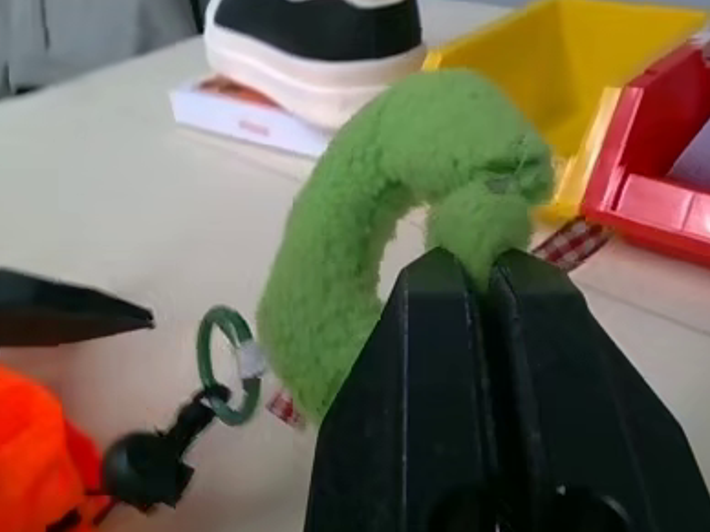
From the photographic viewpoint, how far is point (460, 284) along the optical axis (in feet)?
0.27

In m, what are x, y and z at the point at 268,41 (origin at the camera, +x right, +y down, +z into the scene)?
(-0.055, -0.145, 0.462)

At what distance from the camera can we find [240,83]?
0.51 metres

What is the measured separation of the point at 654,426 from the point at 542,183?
0.04 m

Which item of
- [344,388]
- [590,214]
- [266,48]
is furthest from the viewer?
[266,48]

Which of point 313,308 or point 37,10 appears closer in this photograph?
point 313,308

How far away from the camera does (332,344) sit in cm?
10.5

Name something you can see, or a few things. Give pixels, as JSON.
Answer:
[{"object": "thin green ring", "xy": [227, 362]}]

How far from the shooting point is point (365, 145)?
0.382 feet

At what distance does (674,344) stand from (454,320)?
245 millimetres

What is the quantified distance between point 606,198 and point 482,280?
0.851 ft

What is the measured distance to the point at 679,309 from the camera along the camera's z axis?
302mm

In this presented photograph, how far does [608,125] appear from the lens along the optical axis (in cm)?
33.4

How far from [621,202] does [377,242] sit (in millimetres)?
246

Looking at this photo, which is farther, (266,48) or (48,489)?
(266,48)

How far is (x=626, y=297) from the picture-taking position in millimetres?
315

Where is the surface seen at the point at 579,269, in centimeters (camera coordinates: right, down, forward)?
(10.7, 0.2, 33.8)

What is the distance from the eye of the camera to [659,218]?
315 mm
